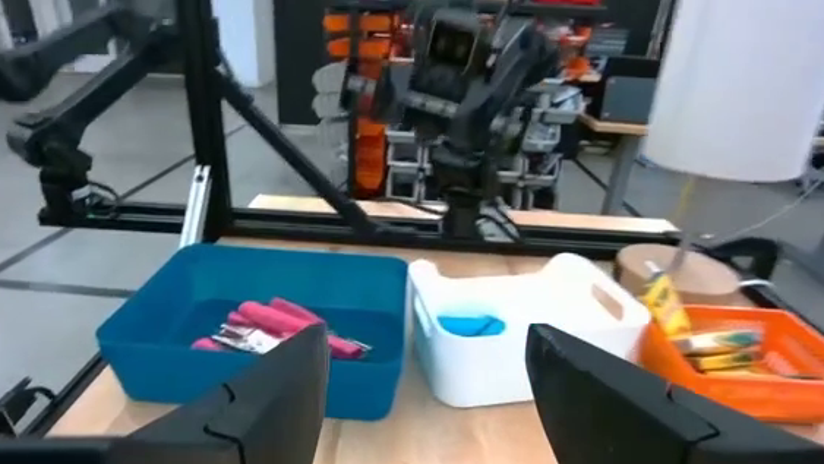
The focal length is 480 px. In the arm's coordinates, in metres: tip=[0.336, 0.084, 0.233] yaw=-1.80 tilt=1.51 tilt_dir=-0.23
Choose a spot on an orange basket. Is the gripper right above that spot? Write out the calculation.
Orange basket: pixel (793, 400)
Where the gripper would land: below the picture
Error right in the picture: about 0.334 m
Error up in the picture: about 0.216 m
Picture right, in the arm's axes = (cos(yaw), sin(yaw)) = (cos(-1.80), sin(-1.80)) = (-0.227, -0.974)
Picture up, in the arm's axes = (-sin(yaw), cos(yaw)) = (0.974, -0.227)
Move = error right * picture right + error up * picture up = 0.334 * (-0.227, -0.974) + 0.216 * (0.974, -0.227) = (0.135, -0.374) m
Goal = tip + move = (0.336, 0.084) + (0.135, -0.374) = (0.471, -0.290) m
Distance to move = sqrt(0.135^2 + (-0.374)^2) = 0.398 m
Lined up (within 0.02 m)? 0.398 >= 0.02, so no
